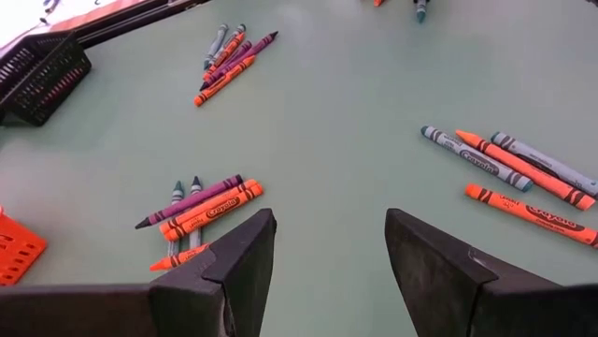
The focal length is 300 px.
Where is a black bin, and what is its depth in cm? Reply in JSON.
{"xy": [44, 65], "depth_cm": 42.1}
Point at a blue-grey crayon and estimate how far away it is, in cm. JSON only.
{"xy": [509, 176], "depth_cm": 20.5}
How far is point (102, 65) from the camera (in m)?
0.488
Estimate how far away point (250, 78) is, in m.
0.357
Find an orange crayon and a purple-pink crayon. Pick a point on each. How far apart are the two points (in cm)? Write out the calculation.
Orange crayon: at (553, 185), depth ≈ 19.3 cm
Purple-pink crayon: at (229, 183), depth ≈ 26.3 cm
Gap across the image ≈ 22.5 cm
Depth gap = 26.3 - 19.3 = 7.0 cm
Distance = √(gap across the image² + depth gap²) = √(22.5² + 7.0²) = 23.6 cm
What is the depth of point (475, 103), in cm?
25.2
